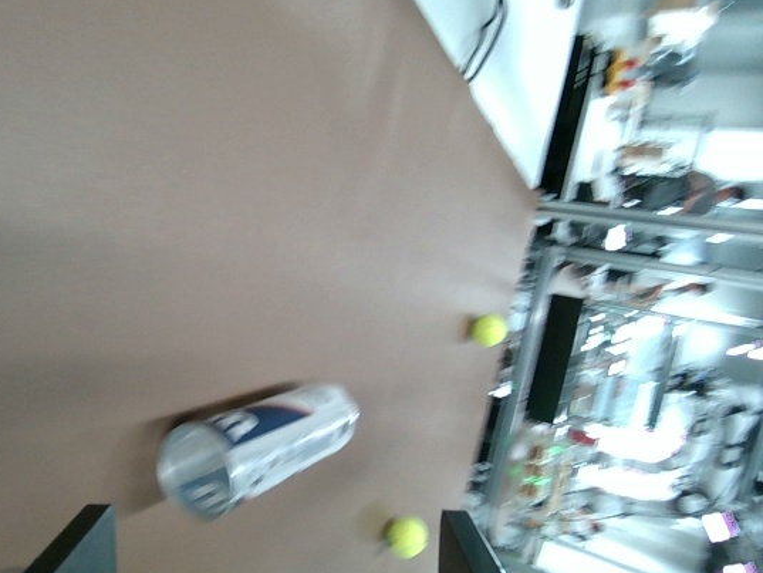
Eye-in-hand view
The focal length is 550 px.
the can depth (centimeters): 41.9
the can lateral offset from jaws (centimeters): left 6.2
